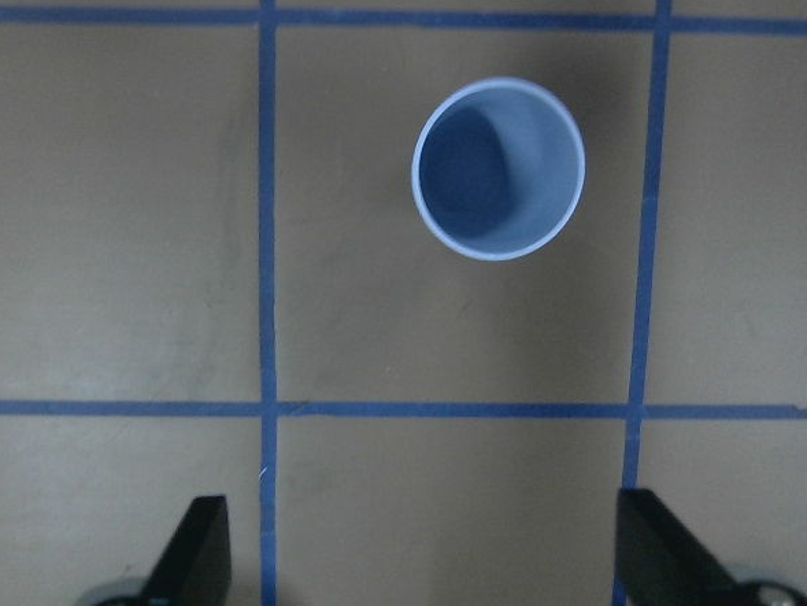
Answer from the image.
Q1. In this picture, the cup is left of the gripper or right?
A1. The cup? right.

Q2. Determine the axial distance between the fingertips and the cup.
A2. Looks like 240 mm.

